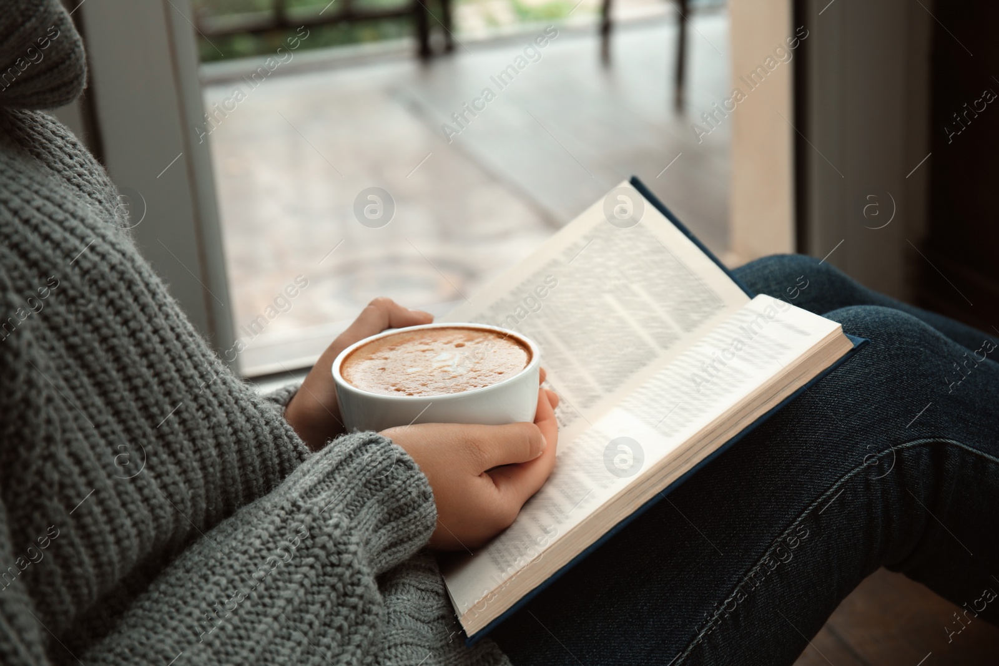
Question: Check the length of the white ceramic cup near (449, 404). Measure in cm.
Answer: My estimate is 9.6 centimeters.

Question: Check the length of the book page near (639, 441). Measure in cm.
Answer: My estimate is 22.1 centimeters.

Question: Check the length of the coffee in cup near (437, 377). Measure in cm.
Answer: My estimate is 10.1 centimeters.

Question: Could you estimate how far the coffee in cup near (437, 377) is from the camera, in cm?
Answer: 66.7 centimeters from the camera.

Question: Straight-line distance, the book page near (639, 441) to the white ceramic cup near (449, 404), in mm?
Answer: Looks like 95 millimeters.

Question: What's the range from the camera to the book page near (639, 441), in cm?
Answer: Looks like 65.5 centimeters.

